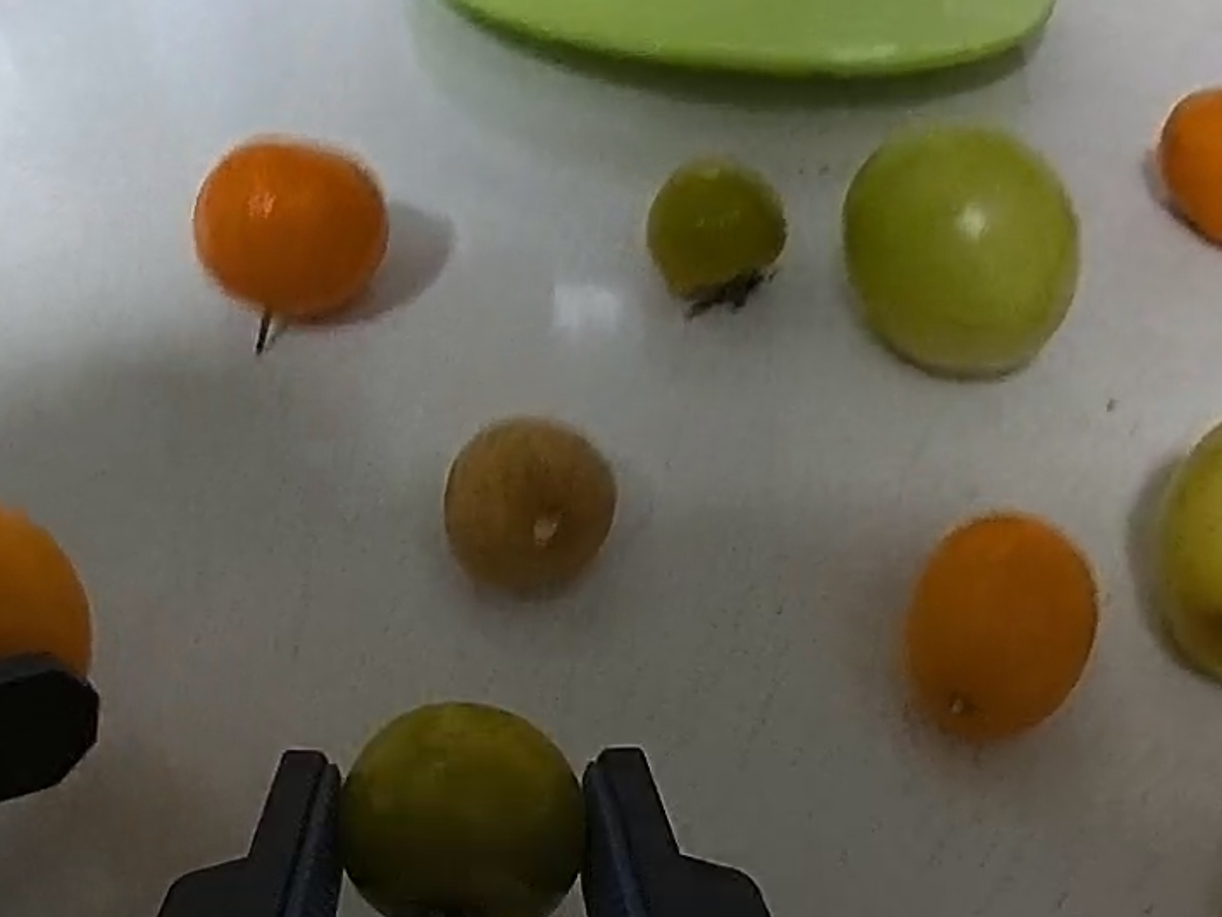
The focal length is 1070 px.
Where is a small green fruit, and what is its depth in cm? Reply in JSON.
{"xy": [464, 819], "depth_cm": 10.9}
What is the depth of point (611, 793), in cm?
10.8
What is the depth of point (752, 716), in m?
0.165
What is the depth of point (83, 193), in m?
0.273
